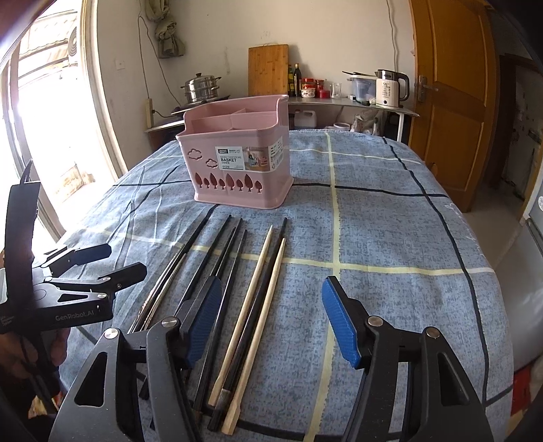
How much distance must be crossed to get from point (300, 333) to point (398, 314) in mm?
88

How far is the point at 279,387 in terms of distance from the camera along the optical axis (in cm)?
11.8

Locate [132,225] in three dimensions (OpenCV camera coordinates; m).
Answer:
(-0.220, -0.005, 0.282)

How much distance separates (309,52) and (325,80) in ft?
0.83

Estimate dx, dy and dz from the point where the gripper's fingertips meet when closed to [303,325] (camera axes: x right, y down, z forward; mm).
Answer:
(26, 42, 26)

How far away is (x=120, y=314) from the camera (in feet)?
0.55

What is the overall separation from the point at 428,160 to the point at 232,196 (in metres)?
1.48

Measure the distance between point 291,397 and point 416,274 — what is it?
0.16 m

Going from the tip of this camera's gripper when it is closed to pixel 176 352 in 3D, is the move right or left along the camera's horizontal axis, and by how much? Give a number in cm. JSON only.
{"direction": "left", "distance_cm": 3.5}

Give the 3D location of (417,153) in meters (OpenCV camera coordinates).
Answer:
(1.008, -0.513, 1.094)

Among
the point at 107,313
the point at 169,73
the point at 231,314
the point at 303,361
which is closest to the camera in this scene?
the point at 107,313

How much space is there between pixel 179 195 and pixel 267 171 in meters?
0.18

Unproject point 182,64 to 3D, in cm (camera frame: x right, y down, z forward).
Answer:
(-75.0, -140.8, 126.5)

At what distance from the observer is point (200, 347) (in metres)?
0.07

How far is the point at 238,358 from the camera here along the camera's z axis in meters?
0.14

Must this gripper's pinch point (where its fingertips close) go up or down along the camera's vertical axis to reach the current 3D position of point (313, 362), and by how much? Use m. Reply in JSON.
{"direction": "down", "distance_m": 0.063}

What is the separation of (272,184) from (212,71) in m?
1.68

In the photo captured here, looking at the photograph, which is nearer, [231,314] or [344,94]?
[231,314]

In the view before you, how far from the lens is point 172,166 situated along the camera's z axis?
0.45m

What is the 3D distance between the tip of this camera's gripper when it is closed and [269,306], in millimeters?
52

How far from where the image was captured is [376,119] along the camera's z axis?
121.7cm

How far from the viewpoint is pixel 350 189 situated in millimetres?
301

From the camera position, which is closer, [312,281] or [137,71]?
[312,281]

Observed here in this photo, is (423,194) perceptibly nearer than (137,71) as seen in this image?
Yes

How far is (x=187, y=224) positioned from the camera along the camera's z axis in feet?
0.88

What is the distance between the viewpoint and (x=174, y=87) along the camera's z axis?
137.9cm

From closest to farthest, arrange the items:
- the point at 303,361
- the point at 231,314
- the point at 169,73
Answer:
the point at 303,361 < the point at 231,314 < the point at 169,73
